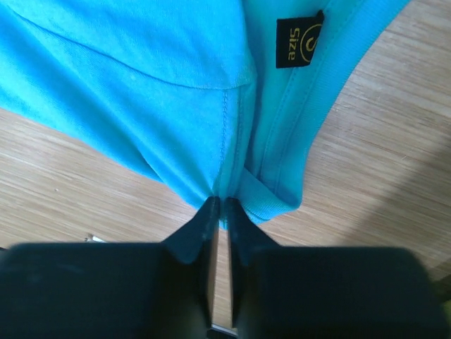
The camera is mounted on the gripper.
Q: gripper needs to avoid the small dark label — move left or right?
Options: left | right
A: left
Q: Direction to move the turquoise cloth at (171, 86) so it's aligned with the gripper (right/left, image frame)?
Options: left | right
A: right
Q: When the small dark label is moved to the turquoise cloth at (171, 86), is the motion up or down in the image?
Options: down | up
A: down
